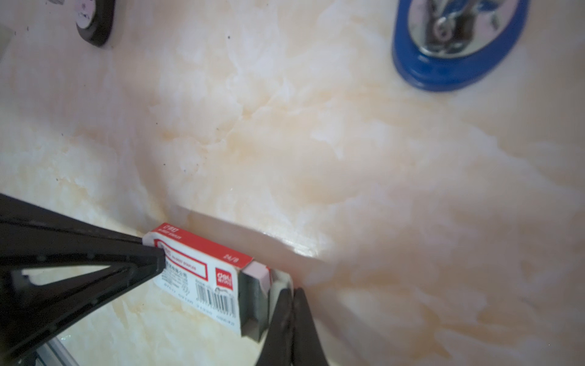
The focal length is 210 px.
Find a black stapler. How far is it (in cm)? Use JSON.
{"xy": [95, 22], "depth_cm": 14.9}
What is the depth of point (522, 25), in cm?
6.2
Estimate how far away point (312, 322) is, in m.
0.073
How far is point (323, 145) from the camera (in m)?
0.095
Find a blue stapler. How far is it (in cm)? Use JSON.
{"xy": [456, 44], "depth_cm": 6.6}
